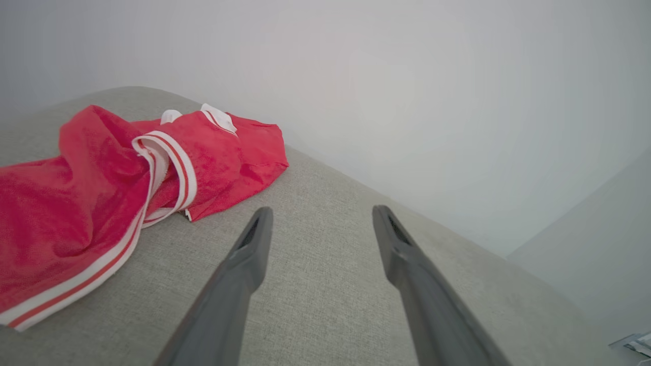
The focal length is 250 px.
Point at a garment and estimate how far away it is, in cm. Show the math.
Pixel: (102, 178)
Edge pixels: (74, 116), (141, 229)
Apparent size = sqrt((141 - 74)^2 + (229 - 116)^2) = 131 px
Actual size: about 9.9 cm
Distance from the camera = focal length * actual size / apparent size = 250 * 9.9 / 131 = 18.9 cm
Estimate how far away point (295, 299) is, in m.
0.225
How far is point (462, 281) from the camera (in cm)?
35.5
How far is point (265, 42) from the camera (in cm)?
50.2
